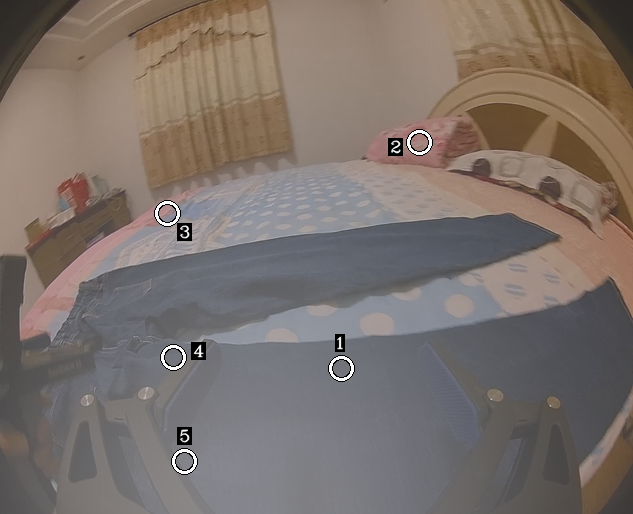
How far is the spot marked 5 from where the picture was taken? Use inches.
4.4
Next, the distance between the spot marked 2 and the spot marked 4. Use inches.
46.6
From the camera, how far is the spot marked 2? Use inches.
36.9
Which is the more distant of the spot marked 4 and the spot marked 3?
spot marked 3
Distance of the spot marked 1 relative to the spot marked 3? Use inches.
36.5
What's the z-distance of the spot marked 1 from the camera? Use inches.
7.1
